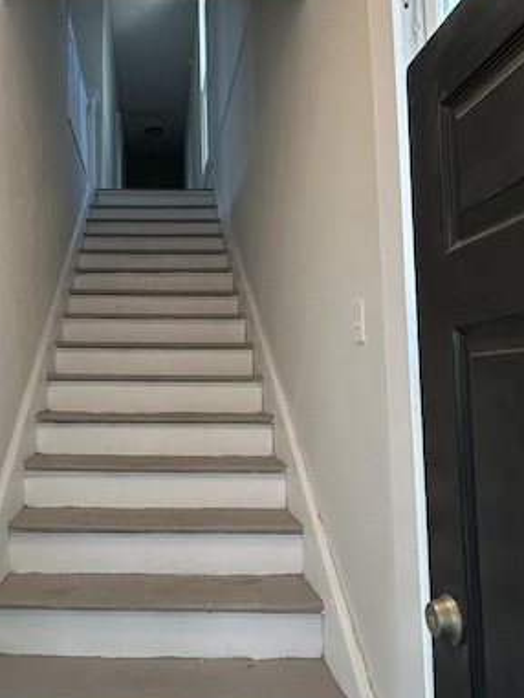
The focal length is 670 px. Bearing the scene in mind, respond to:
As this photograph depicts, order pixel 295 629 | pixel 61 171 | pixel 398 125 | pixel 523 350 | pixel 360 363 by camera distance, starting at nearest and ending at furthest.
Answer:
pixel 523 350 → pixel 398 125 → pixel 360 363 → pixel 295 629 → pixel 61 171

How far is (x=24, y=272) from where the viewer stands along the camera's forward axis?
2.36 metres

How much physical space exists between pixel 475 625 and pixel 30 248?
2108 mm

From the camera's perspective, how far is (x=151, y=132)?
8.63 metres

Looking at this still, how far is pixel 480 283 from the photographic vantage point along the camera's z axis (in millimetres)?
794

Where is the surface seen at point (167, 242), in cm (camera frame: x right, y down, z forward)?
(-59, -64, 398)

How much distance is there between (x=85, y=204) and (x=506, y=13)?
3.89m

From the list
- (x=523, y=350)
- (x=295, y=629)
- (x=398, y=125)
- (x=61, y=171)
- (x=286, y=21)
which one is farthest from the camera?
(x=61, y=171)

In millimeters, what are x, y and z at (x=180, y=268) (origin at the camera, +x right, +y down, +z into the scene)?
(-473, -453, 3697)

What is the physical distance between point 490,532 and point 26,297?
1.99 m

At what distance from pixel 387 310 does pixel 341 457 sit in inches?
20.3

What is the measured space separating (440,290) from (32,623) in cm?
146

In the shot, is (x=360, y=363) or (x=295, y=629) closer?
(x=360, y=363)

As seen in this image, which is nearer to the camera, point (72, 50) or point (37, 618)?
point (37, 618)

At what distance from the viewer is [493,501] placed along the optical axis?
79 cm

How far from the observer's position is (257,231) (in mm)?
3040

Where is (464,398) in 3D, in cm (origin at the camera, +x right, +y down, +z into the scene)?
(23, 6, 86)

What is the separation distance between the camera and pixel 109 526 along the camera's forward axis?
199cm

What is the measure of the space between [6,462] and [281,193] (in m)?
1.35

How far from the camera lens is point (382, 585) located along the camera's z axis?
4.87 ft

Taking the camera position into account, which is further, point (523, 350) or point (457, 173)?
point (457, 173)

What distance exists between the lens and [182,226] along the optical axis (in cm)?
419

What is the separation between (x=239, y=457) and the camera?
2.44 metres
